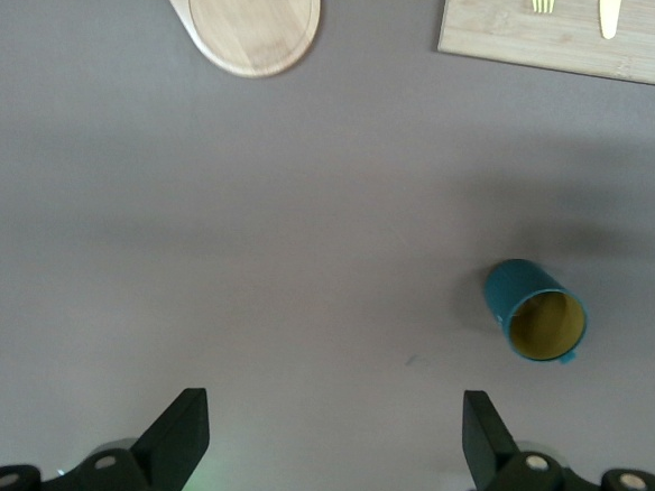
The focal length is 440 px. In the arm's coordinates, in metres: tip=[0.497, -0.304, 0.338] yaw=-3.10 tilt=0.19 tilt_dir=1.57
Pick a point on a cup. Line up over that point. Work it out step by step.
Cup: pixel (524, 321)
Spot straight below the gripper: (355, 221)
Gap right in the image ≈ 0.196 m
Gap up in the image ≈ -0.118 m
Image right, in the arm's axes = (cos(yaw), sin(yaw)) = (cos(-3.10), sin(-3.10)) = (-0.999, -0.042)
Image up, in the arm's axes = (-sin(yaw), cos(yaw)) = (0.042, -0.999)
Move = gap right × image right + gap up × image up = 0.196 × (-0.999, -0.042) + (-0.118) × (0.042, -0.999) = (-0.201, 0.110) m
Target = tip + move = (0.497, -0.304) + (-0.201, 0.110) = (0.296, -0.194) m
Distance to move = √((-0.201)² + 0.110²) = 0.229 m
Lined up to begin with (within 0.02 m)? 0.229 ≥ 0.02, so no
